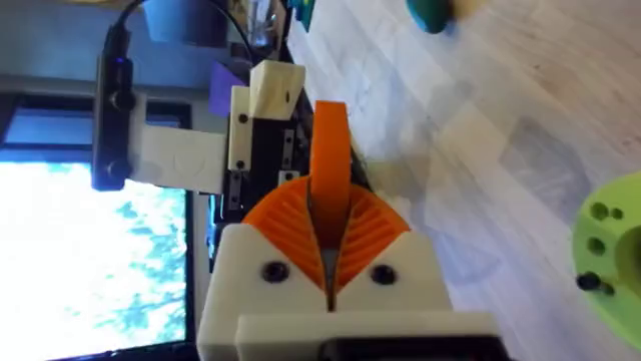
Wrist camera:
Tell me how far into the scene the surface at (x=8, y=47) sits, measured from the camera. Use centimeters. Tell me briefly.
Maybe 270.5 cm.

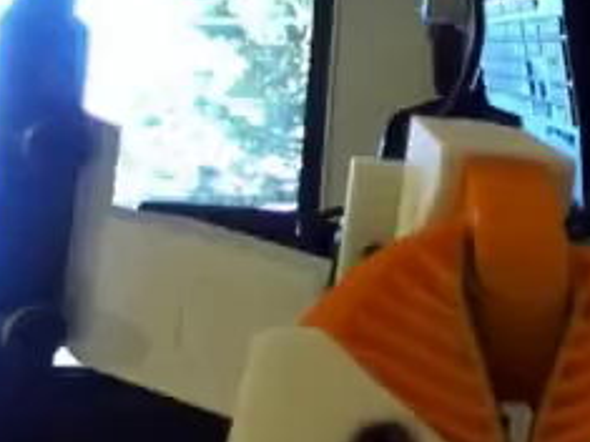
Tell me how far into the scene the surface at (x=109, y=91) sits, measured from the camera. Use centimeters. Tell me briefly.
Maybe 293.6 cm.

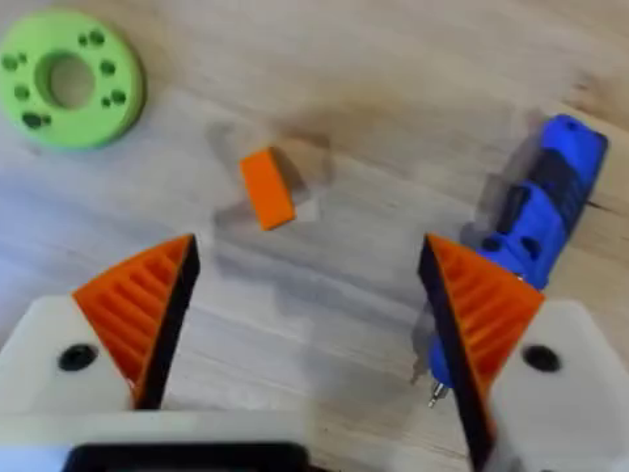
Tell me how far into the scene the surface at (x=136, y=131) sits, measured from the camera. Use centimeters. Tell me briefly.
Maybe 32.7 cm.

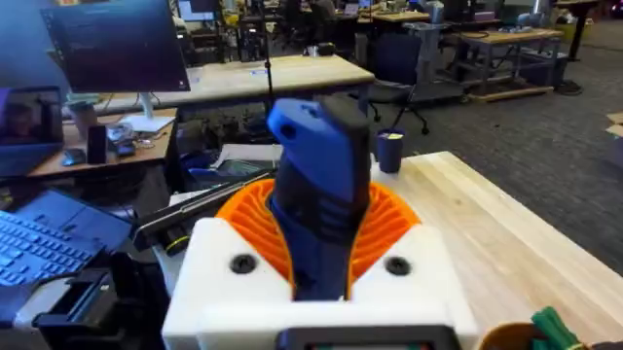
Tell me how far into the scene the surface at (x=535, y=68) sits, measured from the camera. Use centimeters. Tell me briefly.
Maybe 465.4 cm.

